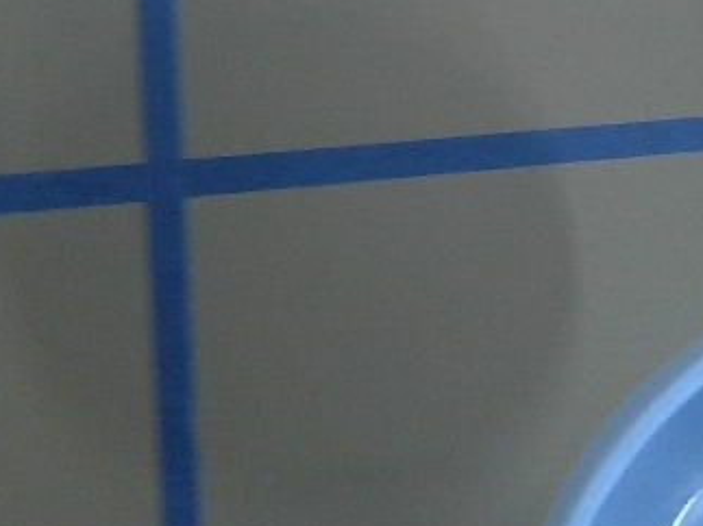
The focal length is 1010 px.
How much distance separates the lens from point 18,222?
260 mm

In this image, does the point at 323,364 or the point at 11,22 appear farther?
the point at 323,364

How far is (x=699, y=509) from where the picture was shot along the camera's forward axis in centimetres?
20.4

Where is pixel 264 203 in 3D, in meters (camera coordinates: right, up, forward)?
(-0.023, 0.016, 0.268)

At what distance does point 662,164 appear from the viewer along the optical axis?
0.281 metres

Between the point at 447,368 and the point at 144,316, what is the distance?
82 millimetres

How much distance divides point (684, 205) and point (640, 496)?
110mm

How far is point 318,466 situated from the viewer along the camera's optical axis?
27.8cm

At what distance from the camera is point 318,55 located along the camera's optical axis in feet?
0.871

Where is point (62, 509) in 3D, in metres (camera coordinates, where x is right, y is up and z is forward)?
(-0.073, -0.062, 0.270)

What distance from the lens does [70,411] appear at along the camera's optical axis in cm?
26.7

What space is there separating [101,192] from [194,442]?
69 mm

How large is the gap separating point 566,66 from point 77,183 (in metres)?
0.134

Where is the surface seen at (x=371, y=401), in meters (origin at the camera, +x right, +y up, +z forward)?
(0.006, -0.037, 0.278)

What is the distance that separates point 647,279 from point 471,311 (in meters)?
0.052

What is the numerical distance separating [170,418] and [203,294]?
3.3 cm

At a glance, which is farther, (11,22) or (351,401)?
(351,401)

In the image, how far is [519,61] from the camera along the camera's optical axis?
273 mm

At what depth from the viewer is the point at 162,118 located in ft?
0.858

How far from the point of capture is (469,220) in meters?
0.276
